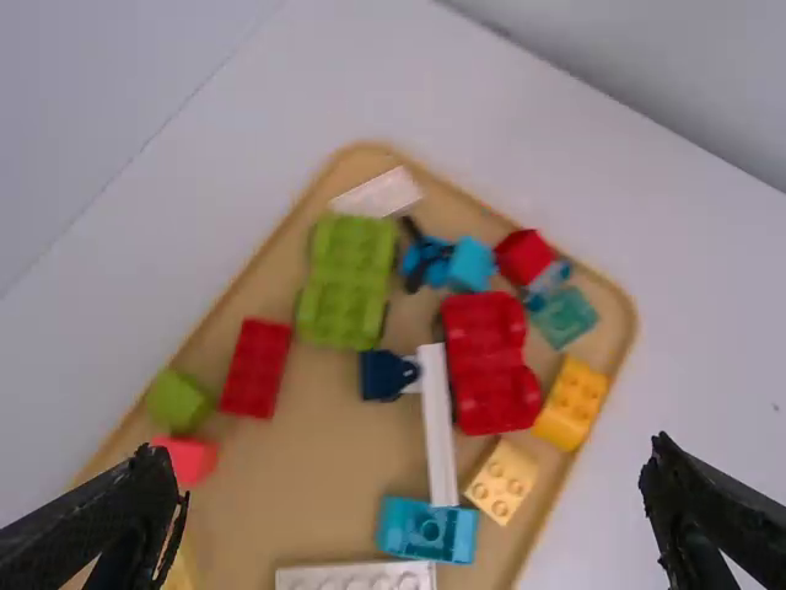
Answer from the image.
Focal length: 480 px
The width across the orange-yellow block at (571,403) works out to 0.03 m.
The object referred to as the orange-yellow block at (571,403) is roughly 0.06 m long.
